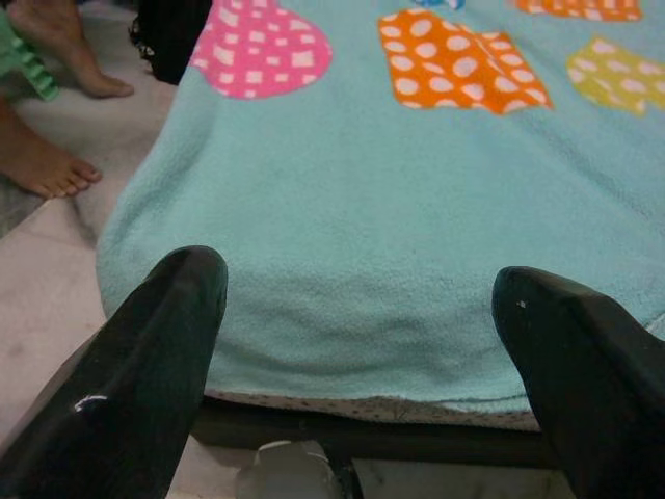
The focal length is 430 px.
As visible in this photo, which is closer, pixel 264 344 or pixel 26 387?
pixel 264 344

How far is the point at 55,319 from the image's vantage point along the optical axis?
0.66 meters

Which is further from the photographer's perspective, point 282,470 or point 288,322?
point 282,470

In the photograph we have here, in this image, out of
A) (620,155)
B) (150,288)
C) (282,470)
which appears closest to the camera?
(150,288)

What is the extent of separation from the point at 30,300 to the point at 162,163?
597mm

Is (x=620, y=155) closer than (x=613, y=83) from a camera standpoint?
Yes

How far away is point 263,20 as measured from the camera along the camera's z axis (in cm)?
35.6

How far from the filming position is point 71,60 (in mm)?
843

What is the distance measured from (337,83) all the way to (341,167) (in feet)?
0.30

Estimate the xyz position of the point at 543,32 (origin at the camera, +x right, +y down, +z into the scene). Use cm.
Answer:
(19.5, -20.4, 39.8)

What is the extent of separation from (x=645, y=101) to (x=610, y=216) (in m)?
0.16

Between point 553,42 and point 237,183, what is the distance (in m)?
0.33

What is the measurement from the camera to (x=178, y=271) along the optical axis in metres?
0.08

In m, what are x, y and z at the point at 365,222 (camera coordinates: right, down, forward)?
(0.016, -0.014, 0.244)

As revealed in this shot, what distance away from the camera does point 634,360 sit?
6.0cm

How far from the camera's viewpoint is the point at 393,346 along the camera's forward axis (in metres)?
0.23

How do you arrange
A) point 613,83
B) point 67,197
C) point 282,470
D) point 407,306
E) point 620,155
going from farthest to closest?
point 67,197
point 613,83
point 620,155
point 282,470
point 407,306

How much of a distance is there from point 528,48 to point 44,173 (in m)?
0.82

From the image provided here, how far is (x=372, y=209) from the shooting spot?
0.25m

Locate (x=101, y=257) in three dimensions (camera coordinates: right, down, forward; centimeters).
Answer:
(-12.7, 0.5, 22.5)

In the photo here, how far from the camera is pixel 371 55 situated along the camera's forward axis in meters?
0.35

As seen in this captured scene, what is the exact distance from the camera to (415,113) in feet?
1.01

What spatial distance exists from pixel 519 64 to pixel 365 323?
279 mm
